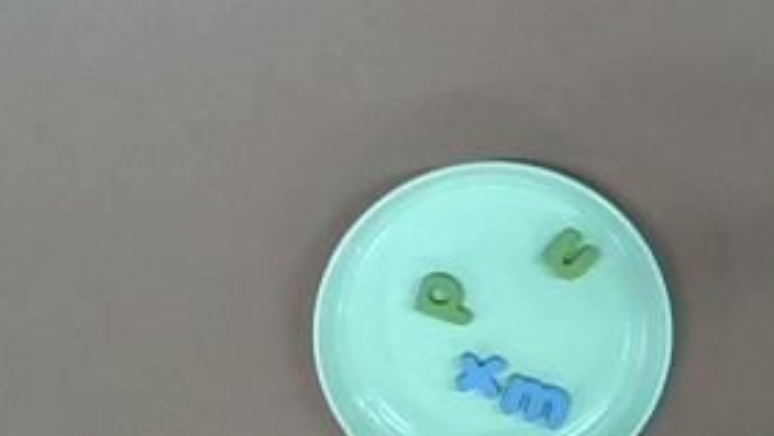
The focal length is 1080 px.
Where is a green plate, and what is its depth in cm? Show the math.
Location: (398, 404)
Edge pixels: (314, 333), (672, 333)
Apparent size = 672 − 314 = 358 px
Actual size ≈ 20.0 cm
Depth = focal length × actual size ÷ apparent size = 1080 × 20.0 ÷ 358 = 60.3 cm
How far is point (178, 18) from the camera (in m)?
0.595
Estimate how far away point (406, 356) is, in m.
0.624
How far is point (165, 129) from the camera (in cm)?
60.7
